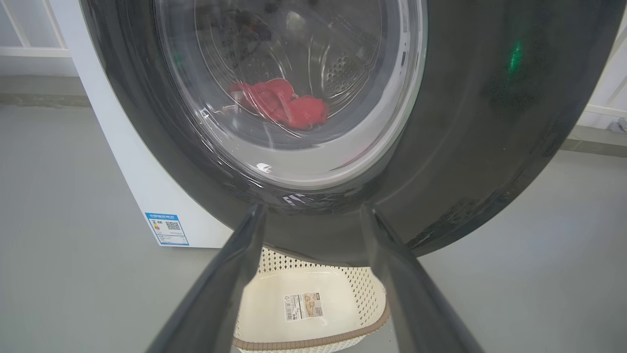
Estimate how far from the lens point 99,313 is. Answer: Around 43.2 cm.
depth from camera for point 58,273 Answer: It's roughly 47.6 cm from the lens.
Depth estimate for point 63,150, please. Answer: Roughly 76.4 cm.
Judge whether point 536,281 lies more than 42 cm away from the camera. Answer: Yep.
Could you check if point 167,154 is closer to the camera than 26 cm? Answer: Nope.
